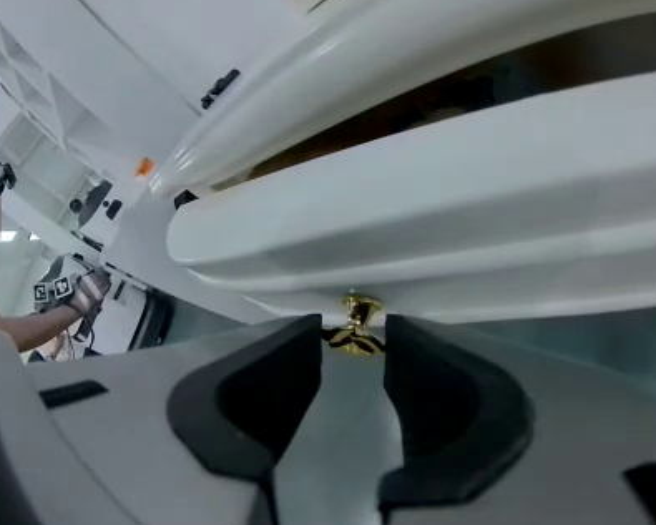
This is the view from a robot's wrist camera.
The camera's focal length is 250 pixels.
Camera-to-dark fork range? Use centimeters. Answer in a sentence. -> The camera can't see the dark fork from here.
Which is nearer in depth, the spot at x=141, y=308 or the spot at x=316, y=30? Answer in a sentence. -> Of the spot at x=141, y=308 and the spot at x=316, y=30, the one in front from the camera's view is the spot at x=316, y=30.
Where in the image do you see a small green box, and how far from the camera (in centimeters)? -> I don't see the small green box anywhere in the frame.
What's the camera's distance to the spot at x=334, y=58? Use centimeters. Answer in a sentence. -> The camera's distance to the spot at x=334, y=58 comes out to 5.3 cm.
Which is closest to the camera between the gold knob and the spot at x=146, y=316? Answer in a sentence. -> In the comparison between the gold knob and the spot at x=146, y=316, the closer to the camera is the gold knob.
